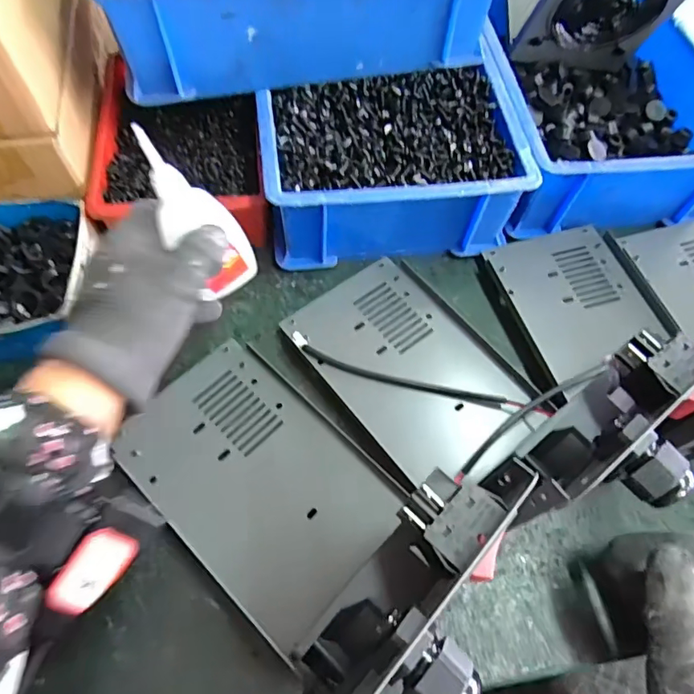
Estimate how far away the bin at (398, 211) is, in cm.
42.1
